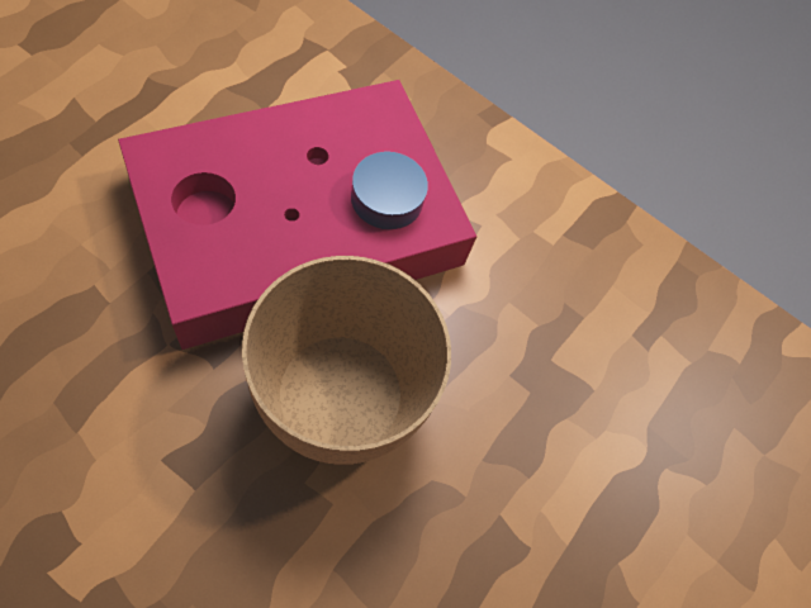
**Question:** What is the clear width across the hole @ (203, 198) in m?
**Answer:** 0.04

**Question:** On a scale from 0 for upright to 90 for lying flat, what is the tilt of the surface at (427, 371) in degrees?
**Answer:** 11

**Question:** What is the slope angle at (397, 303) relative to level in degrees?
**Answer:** 84

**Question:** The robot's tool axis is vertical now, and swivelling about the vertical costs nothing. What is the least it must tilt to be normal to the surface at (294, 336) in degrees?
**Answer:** 68

